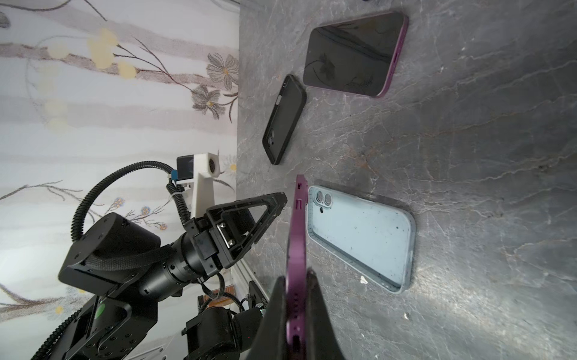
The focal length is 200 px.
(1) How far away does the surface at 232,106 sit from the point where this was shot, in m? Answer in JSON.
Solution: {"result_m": 0.669}
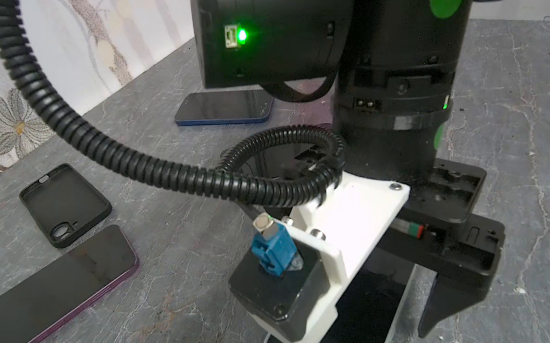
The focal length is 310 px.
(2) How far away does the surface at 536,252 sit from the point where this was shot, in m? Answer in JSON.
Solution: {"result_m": 0.259}
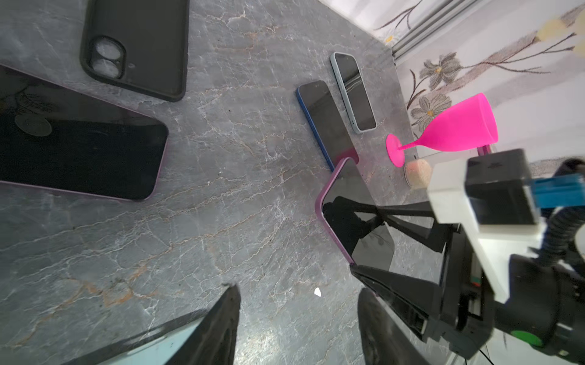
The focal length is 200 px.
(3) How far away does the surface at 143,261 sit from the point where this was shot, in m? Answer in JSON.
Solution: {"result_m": 0.164}
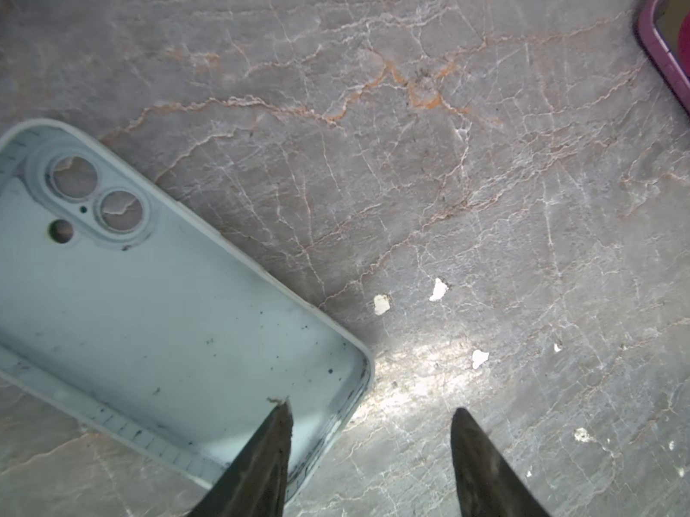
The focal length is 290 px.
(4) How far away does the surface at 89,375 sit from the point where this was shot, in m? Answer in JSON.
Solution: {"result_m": 0.117}
